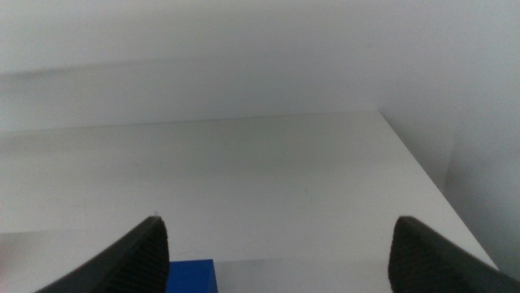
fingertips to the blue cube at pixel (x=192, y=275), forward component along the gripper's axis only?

12.4 centimetres

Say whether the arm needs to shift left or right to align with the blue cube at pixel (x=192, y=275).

left

